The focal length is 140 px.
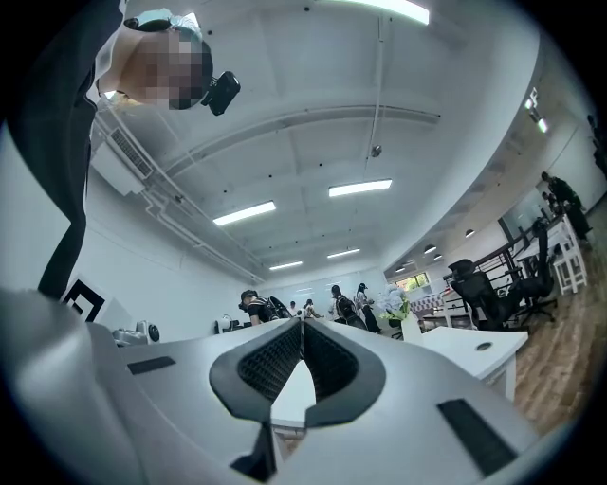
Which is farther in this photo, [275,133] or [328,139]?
[328,139]

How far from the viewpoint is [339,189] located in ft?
7.446

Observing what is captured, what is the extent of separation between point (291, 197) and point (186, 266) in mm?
3034

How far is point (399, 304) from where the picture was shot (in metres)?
0.434

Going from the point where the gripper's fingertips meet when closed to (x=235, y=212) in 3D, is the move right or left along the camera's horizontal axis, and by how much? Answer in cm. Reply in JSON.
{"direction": "left", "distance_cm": 117.5}

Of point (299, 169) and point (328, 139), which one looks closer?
point (328, 139)

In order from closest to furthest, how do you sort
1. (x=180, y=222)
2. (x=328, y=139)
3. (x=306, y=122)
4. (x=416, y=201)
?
(x=306, y=122), (x=328, y=139), (x=180, y=222), (x=416, y=201)

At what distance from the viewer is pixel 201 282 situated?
3166 mm

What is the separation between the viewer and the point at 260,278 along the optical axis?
5.635m

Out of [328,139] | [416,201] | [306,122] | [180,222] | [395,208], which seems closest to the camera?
[306,122]

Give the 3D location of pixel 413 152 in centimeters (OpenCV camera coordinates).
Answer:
(249.1, -208.9, 241.1)

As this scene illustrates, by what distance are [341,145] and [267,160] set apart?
142.4 centimetres

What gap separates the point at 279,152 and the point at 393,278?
22.513 feet

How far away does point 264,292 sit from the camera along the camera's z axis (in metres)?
6.002

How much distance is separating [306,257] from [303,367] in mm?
5513

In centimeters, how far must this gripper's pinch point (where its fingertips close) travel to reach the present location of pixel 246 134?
254.6

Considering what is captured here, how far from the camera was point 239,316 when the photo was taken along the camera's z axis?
4.270 metres

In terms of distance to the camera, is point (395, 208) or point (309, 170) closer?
point (309, 170)

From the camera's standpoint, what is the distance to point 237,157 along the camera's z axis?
220.3 centimetres

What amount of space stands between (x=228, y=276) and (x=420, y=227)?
588.0 cm

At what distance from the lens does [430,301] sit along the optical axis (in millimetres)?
1895

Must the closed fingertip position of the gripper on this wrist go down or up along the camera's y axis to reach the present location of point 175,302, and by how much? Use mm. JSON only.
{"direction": "down", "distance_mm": 1145}

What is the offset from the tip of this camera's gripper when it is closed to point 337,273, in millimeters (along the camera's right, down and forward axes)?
(1398, 1111, 5665)

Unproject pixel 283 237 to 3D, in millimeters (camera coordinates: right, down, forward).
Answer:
(-709, -277, 4901)

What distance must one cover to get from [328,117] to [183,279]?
4.218m

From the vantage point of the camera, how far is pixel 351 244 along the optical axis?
19.536ft

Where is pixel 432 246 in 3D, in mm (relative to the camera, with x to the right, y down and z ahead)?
(4910, 55, 4383)
